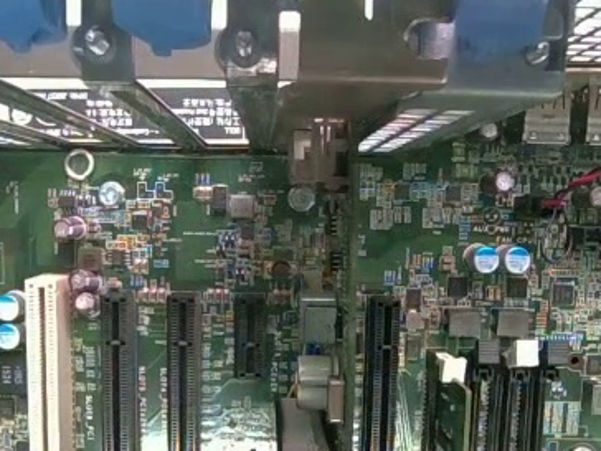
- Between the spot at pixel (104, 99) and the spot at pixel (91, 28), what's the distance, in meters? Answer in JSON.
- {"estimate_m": 0.026}
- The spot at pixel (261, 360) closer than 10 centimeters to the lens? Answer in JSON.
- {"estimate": false}
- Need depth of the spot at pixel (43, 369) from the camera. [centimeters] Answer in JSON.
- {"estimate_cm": 19.0}
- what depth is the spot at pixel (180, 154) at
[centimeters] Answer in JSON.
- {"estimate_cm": 20.2}
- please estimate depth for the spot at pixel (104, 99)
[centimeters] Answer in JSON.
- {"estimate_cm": 11.5}
